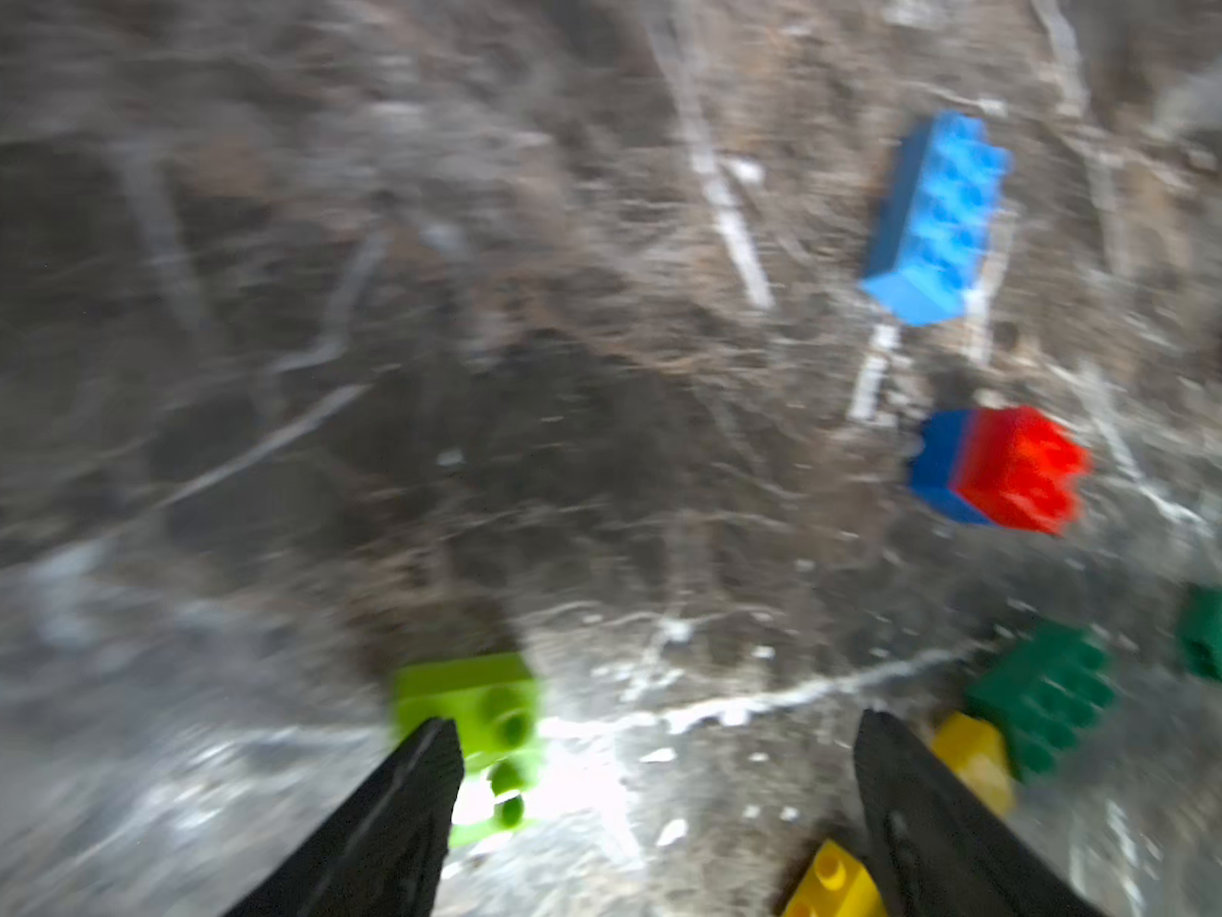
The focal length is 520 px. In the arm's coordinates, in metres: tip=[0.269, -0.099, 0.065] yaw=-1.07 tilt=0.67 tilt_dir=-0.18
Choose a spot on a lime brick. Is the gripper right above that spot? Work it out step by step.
Lime brick: pixel (470, 699)
Where the gripper would land: (565, 647)
Gap right in the picture ≈ -0.027 m
Gap up in the picture ≈ -0.001 m
Picture right, in the arm's axes = (cos(yaw), sin(yaw)) = (cos(-1.07), sin(-1.07)) = (0.480, -0.877)
Picture up, in the arm's axes = (-sin(yaw), cos(yaw)) = (0.877, 0.480)
Move = gap right * picture right + gap up * picture up = -0.027 * (0.480, -0.877) + (-0.001) * (0.877, 0.480) = (-0.014, 0.023) m
Goal = tip + move = (0.269, -0.099) + (-0.014, 0.023) = (0.255, -0.076) m
Length of the move = sqrt((-0.014)^2 + 0.023^2) = 0.027 m
Lined up (within 0.02 m)? 0.027 >= 0.02, so no
